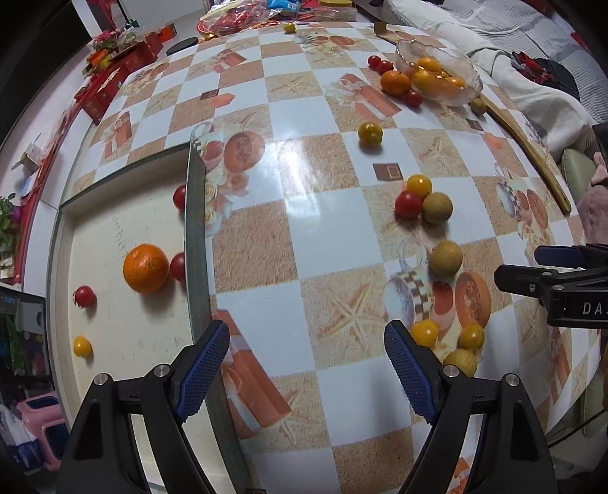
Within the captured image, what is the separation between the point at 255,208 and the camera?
18.5 cm

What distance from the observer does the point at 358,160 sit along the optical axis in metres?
0.193

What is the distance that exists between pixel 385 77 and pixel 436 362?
285mm

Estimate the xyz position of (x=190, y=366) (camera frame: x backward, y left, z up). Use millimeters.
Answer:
(-73, 43, -40)

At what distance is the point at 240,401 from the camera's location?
5.76 inches

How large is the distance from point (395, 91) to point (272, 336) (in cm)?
28.4

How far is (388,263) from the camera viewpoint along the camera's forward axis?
0.169 m

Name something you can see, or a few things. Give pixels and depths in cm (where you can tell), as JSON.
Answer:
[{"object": "white tray", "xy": [125, 334], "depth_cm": 15.4}, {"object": "red tomato", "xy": [408, 204], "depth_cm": 16.3}, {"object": "yellow tomato", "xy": [81, 345]}]

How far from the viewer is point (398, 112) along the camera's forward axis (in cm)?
21.0

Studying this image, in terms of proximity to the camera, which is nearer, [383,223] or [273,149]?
[383,223]

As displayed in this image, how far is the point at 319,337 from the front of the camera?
0.516 ft

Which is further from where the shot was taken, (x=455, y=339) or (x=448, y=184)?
(x=448, y=184)

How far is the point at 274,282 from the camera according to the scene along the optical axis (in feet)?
0.553

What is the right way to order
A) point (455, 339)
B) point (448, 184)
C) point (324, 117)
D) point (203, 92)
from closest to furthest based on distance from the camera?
point (455, 339) → point (448, 184) → point (324, 117) → point (203, 92)

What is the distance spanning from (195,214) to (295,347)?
125 millimetres

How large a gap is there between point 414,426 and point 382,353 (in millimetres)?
72

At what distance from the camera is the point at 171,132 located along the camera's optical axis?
8.60 inches

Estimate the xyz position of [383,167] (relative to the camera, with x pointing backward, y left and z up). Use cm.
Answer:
(-19.1, -7.0, 8.3)
